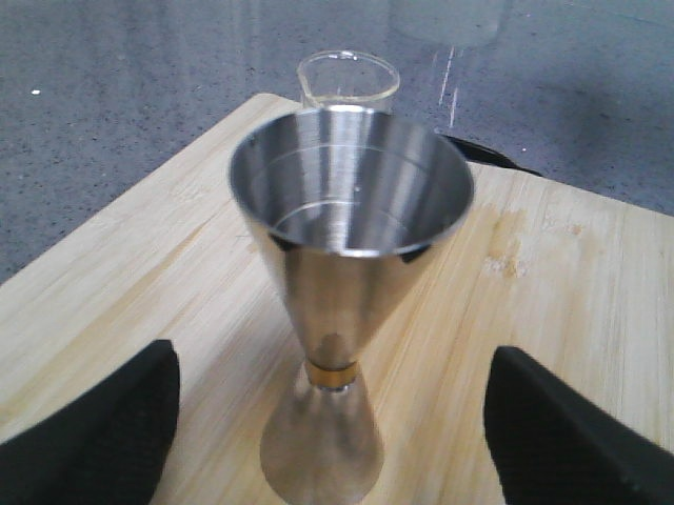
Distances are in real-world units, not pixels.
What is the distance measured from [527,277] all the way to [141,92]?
0.297 metres

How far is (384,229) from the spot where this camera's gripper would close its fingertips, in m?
0.036

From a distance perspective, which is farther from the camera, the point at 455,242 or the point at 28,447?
the point at 455,242

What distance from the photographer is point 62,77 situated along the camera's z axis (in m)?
0.389

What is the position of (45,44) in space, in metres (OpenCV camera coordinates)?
(-0.237, -0.152, 0.426)

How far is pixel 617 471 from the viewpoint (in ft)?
0.233

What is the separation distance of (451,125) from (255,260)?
21.0cm

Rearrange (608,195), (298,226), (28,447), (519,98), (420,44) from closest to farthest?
(28,447)
(298,226)
(608,195)
(519,98)
(420,44)

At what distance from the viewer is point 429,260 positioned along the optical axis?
97mm

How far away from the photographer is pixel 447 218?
104 millimetres

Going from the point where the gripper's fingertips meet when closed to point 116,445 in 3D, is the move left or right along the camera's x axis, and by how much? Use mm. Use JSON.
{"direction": "left", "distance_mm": 34}

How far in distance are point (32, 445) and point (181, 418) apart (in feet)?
0.384

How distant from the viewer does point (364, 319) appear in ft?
0.353

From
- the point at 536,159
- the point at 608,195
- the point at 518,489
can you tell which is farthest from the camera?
the point at 536,159

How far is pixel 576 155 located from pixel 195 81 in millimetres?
286

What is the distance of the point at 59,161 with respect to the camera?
1.029 feet

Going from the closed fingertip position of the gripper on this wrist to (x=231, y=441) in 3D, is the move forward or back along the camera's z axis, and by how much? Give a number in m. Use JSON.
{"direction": "forward", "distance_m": 0.060}

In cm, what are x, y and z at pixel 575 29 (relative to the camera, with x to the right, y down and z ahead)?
(24.9, -21.1, 54.9)

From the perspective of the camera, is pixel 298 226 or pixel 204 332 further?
pixel 204 332

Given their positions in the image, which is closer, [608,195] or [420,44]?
[608,195]

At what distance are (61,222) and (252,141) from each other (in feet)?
0.682

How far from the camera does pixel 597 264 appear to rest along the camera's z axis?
0.257 m

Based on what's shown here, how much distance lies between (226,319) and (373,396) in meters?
0.067

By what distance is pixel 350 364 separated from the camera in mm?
134

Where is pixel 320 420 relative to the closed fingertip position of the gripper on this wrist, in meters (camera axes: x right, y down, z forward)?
(-0.005, 0.022, 0.035)

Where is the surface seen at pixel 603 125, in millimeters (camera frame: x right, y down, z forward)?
(204, -81, 401)

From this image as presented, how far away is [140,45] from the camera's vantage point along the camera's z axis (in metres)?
0.439
